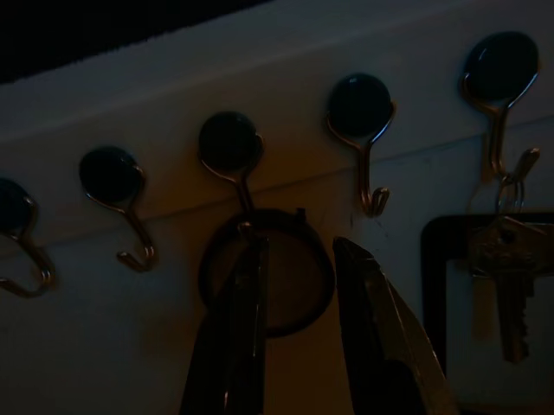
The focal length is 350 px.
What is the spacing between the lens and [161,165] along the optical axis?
0.115 metres

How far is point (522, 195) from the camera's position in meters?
0.116

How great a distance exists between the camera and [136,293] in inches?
5.26

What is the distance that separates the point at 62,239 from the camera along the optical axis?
0.125 meters

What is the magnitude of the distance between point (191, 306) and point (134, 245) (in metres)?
0.032

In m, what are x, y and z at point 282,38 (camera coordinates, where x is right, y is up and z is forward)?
(0.002, 0.051, 0.102)

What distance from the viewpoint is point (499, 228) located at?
0.115 metres

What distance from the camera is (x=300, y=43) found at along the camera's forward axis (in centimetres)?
10.3

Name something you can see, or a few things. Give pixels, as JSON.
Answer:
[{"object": "dark ring", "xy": [329, 275]}]

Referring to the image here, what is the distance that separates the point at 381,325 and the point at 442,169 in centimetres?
6.8

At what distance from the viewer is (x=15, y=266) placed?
13.1 cm

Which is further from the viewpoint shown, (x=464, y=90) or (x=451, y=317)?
(x=451, y=317)

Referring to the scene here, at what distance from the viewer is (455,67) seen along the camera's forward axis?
10.4 centimetres

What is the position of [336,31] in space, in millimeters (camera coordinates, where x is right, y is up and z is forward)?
(18, 53, 101)

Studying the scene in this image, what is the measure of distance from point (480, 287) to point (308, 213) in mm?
72

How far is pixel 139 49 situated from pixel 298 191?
6.7 centimetres
